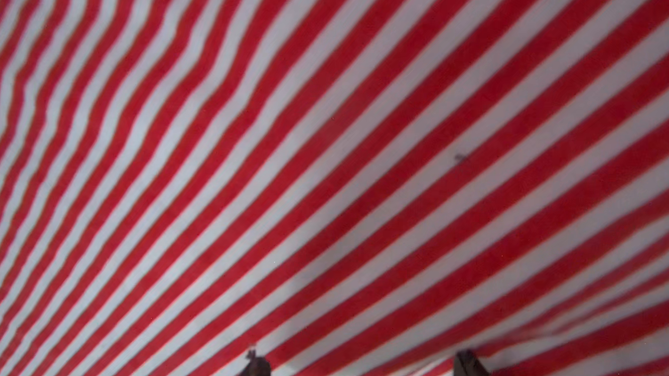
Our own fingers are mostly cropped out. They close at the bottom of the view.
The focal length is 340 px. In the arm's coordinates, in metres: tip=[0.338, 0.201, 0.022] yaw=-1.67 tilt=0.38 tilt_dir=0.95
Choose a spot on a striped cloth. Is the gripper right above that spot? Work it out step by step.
Striped cloth: at (359, 134)
Where the gripper would land: (372, 341)
Error right in the image ≈ -0.003 m
Error up in the image ≈ 0.061 m
Image right, in the arm's axes = (cos(yaw), sin(yaw)) = (cos(-1.67), sin(-1.67)) = (-0.099, -0.995)
Image up, in the arm's axes = (-sin(yaw), cos(yaw)) = (0.995, -0.099)
Move = error right × image right + error up × image up = -0.003 × (-0.099, -0.995) + 0.061 × (0.995, -0.099) = (0.061, -0.003) m
New position = tip + move = (0.338, 0.201) + (0.061, -0.003) = (0.399, 0.198) m
Distance to move = √(0.061² + (-0.003)²) = 0.061 m
Lined up (within 0.02 m)? 0.061 ≥ 0.02, so no
